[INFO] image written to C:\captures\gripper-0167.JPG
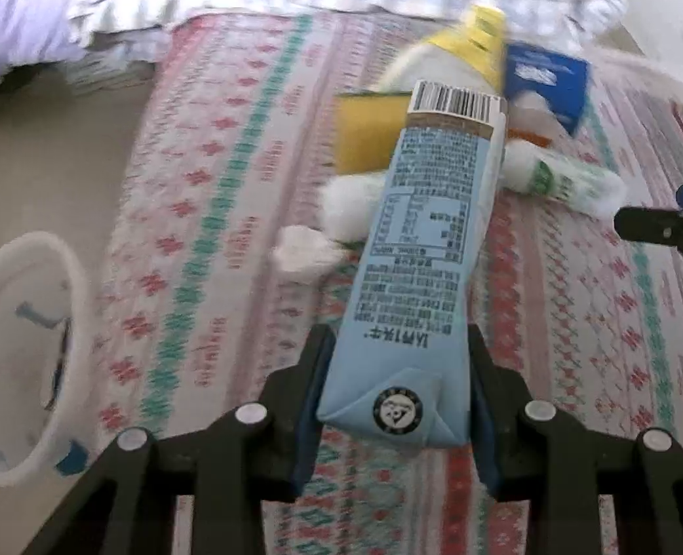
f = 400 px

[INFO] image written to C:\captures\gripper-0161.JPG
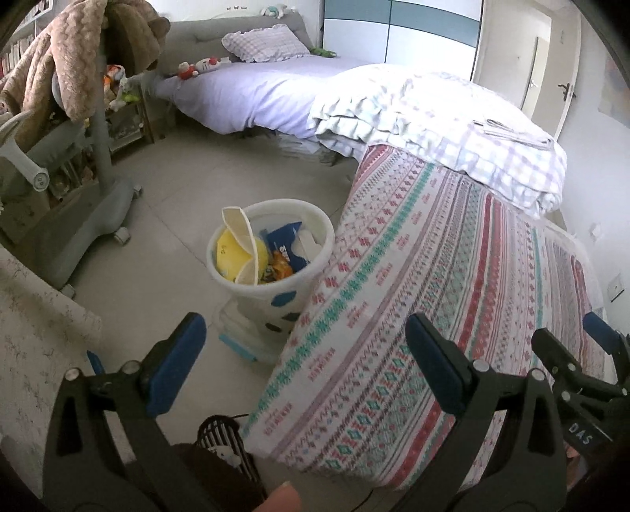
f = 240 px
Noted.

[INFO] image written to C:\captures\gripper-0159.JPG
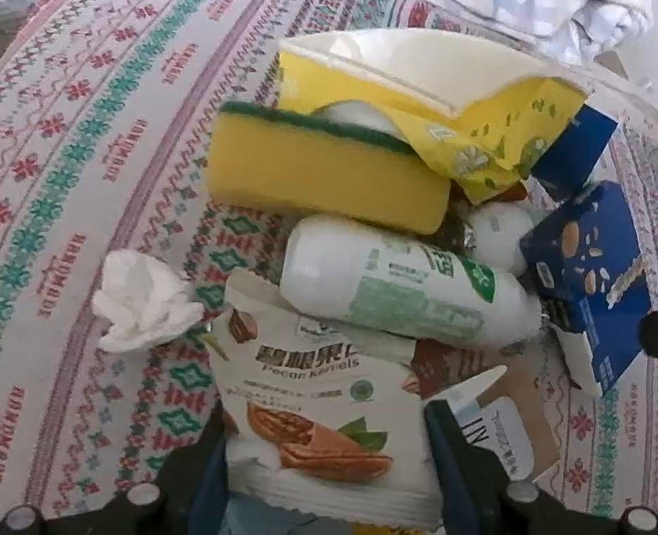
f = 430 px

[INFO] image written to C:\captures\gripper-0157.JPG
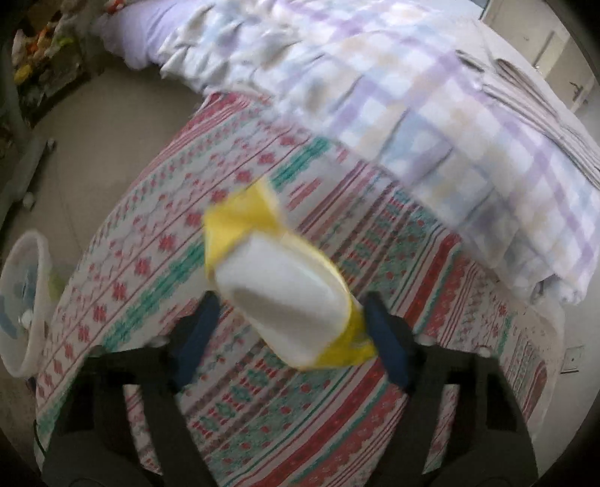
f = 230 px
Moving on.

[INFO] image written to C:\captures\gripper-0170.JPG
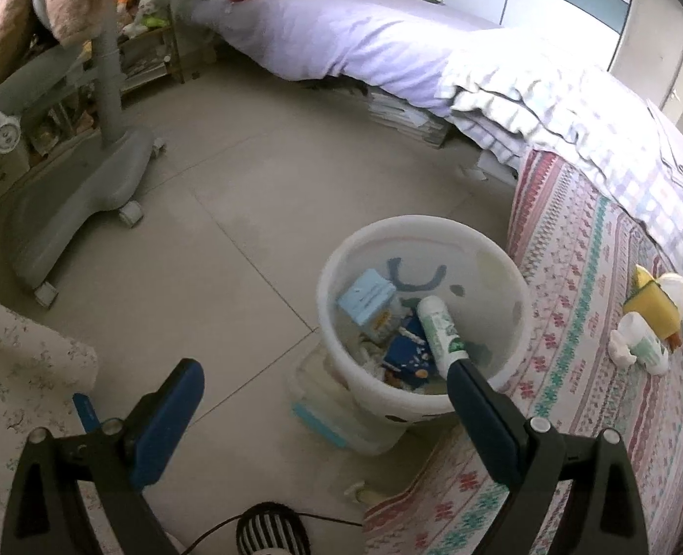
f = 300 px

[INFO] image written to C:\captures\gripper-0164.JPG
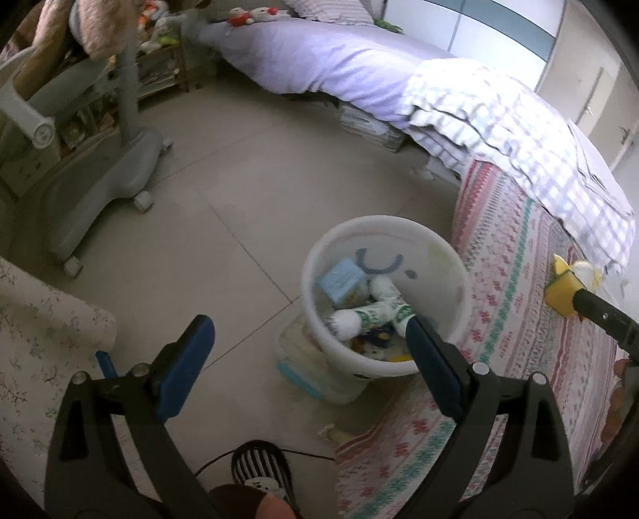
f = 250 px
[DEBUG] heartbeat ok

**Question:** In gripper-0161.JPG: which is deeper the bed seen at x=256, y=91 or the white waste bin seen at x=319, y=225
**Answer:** The bed.

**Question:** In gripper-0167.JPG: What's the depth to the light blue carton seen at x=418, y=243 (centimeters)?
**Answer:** About 10.4 cm.

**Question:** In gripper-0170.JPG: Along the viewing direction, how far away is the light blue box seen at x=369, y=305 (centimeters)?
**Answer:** About 27.6 cm.

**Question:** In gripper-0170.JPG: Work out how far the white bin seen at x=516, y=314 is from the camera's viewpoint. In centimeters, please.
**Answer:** About 22.8 cm.

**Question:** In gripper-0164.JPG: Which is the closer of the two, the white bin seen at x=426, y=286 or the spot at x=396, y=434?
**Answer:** The spot at x=396, y=434.

